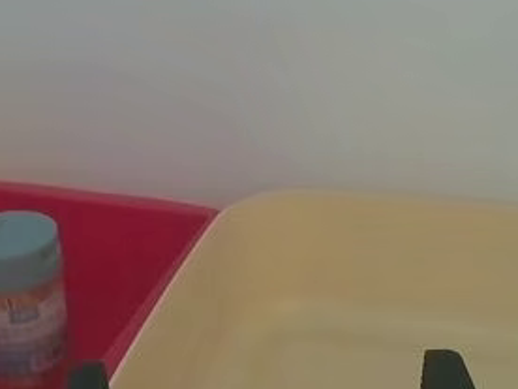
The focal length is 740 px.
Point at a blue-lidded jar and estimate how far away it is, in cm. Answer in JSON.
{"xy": [10, 252], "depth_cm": 34.3}
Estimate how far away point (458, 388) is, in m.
0.161
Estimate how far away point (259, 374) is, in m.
0.395
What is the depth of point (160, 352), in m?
0.313
